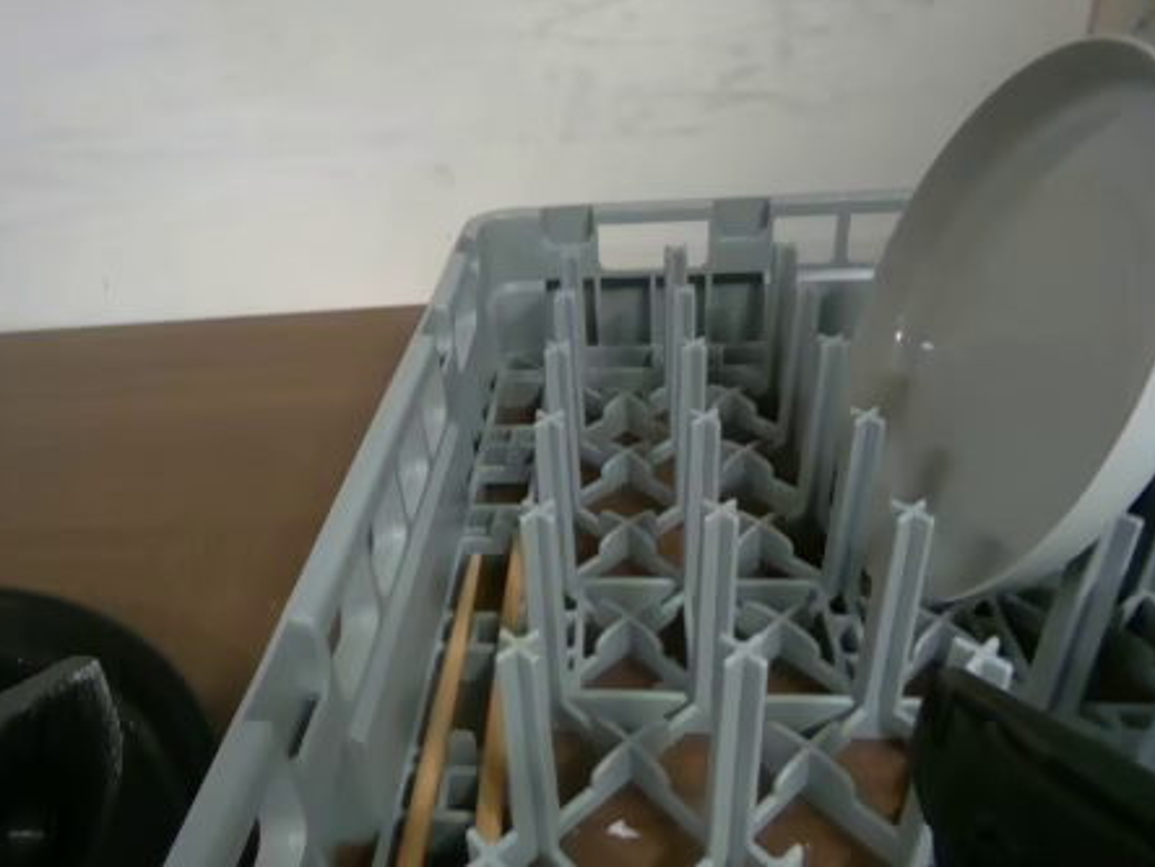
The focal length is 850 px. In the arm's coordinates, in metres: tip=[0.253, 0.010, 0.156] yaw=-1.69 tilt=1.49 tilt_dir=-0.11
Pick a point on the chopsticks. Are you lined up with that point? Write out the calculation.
Chopsticks: pixel (438, 738)
Where the gripper would land if lowered vertically: below the picture
Error right in the picture ≈ -0.038 m
Error up in the picture ≈ 0.118 m
Picture right, in the arm's axes = (cos(yaw), sin(yaw)) = (cos(-1.69), sin(-1.69)) = (-0.119, -0.993)
Picture up, in the arm's axes = (-sin(yaw), cos(yaw)) = (0.993, -0.119)
Move = error right × picture right + error up × picture up = -0.038 × (-0.119, -0.993) + 0.118 × (0.993, -0.119) = (0.122, 0.024) m
Target = tip + move = (0.253, 0.010) + (0.122, 0.024) = (0.375, 0.034) m
Distance to move = √(0.122² + 0.024²) = 0.124 m
Lined up (within 0.02 m)? 0.124 ≥ 0.02, so no
